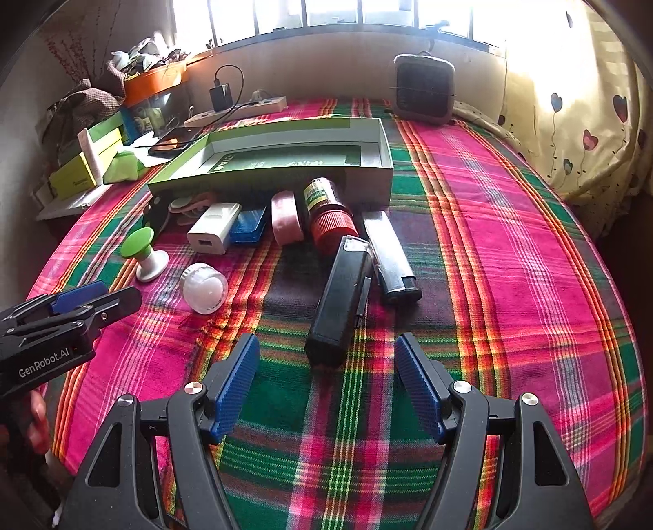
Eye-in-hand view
> What depth does the camera see the shallow green box seen at [229, 179] at? Give it in metres. Return JSON.
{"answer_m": 0.197}
> What depth does the camera see the pink roll seen at [287, 218] at? Give it in metres. Return JSON.
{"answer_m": 0.164}
> What depth does the camera see the red-capped bottle seen at [327, 212] at? Give it in metres. Return JSON.
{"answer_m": 0.154}
> What depth does the camera see the surface at [263, 106] at? Give it in metres. Return JSON.
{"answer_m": 0.452}
> What depth does the camera see the white jar seen at [204, 288] at? Give it in metres. Return JSON.
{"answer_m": 0.132}
> What depth does the camera see the white charger seen at [214, 232] at? Give it in metres. Return JSON.
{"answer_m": 0.164}
